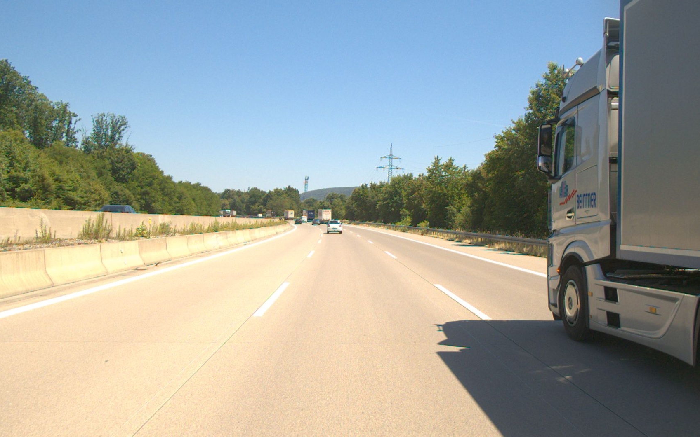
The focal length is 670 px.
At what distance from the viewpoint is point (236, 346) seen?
26.7 feet

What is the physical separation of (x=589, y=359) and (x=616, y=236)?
4.58 feet

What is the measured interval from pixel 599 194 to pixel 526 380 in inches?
111

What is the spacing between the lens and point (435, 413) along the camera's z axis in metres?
5.34

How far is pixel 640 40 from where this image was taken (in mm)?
7230

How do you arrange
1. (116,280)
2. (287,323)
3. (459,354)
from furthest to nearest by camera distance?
1. (116,280)
2. (287,323)
3. (459,354)

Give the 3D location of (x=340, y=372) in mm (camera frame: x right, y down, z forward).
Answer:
(-102, 1521, 6869)

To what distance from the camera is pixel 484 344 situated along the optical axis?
849cm

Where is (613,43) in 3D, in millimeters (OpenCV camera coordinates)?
(3187, -2023, 8011)

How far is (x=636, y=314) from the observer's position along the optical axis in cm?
721

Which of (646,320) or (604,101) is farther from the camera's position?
(604,101)

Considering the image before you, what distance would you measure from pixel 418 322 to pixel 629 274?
12.4ft

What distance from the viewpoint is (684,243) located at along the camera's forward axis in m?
6.02

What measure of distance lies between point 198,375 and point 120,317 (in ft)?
14.8

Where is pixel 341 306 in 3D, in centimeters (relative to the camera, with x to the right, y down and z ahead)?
(-16, 153, 1219)

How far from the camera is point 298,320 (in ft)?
34.3

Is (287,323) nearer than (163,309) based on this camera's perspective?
Yes

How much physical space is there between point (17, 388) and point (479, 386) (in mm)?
4273

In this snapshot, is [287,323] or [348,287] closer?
[287,323]

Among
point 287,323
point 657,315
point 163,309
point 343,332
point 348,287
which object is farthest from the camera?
point 348,287

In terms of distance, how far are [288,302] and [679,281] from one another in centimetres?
751

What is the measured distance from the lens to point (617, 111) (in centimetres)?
769

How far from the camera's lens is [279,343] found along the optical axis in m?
8.48
